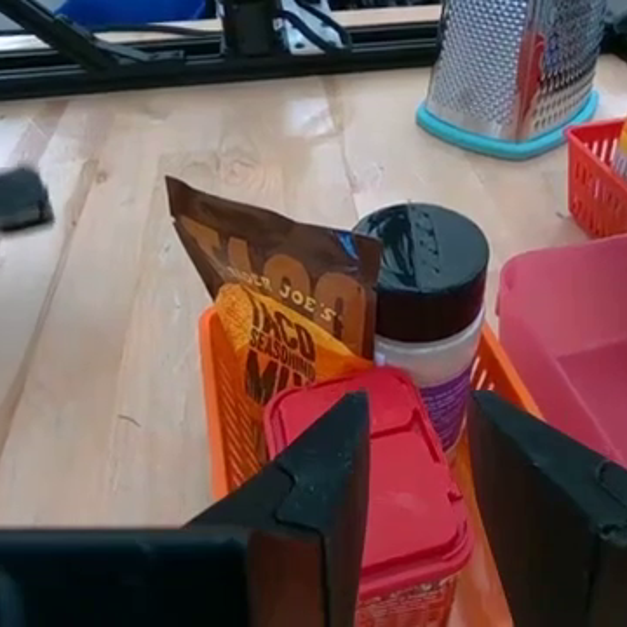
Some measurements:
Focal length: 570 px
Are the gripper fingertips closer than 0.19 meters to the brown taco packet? yep
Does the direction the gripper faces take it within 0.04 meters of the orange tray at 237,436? nope
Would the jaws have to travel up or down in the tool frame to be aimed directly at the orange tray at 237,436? down
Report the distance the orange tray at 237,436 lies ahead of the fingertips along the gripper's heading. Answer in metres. 0.088 meters
